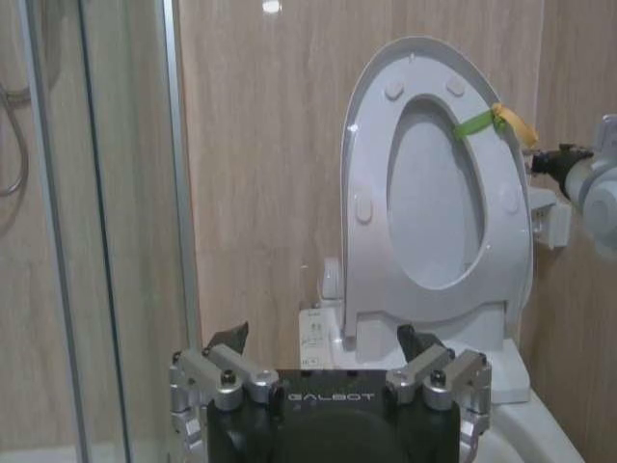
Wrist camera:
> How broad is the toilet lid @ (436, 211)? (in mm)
360 mm
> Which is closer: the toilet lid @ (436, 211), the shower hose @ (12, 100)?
the toilet lid
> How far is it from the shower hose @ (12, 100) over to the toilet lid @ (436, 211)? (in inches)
43.2 in
